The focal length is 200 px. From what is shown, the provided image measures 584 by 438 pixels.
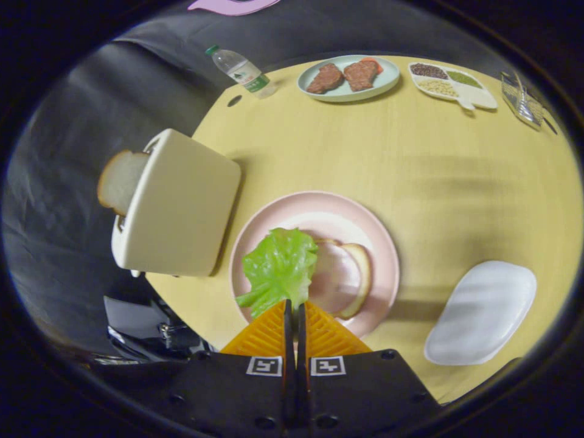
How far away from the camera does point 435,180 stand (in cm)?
18.5

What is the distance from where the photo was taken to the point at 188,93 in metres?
0.57

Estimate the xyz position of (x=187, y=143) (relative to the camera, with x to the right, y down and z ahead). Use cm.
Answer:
(-14.9, -12.4, 23.6)

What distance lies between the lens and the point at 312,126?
0.30m

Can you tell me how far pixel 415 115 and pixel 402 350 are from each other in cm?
35.5

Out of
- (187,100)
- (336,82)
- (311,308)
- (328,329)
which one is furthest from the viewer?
(187,100)

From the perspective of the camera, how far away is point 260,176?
325 millimetres

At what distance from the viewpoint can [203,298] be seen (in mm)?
321

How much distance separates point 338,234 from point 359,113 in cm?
22.8

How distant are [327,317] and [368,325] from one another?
3.50 inches

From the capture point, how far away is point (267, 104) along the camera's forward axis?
0.39 metres

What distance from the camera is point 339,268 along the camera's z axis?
192 millimetres

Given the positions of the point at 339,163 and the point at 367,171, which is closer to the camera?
the point at 367,171

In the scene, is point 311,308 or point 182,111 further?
point 182,111

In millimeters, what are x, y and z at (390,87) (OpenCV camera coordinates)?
(159, -255, 230)

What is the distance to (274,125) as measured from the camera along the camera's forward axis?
1.166 feet

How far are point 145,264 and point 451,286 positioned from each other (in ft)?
1.21
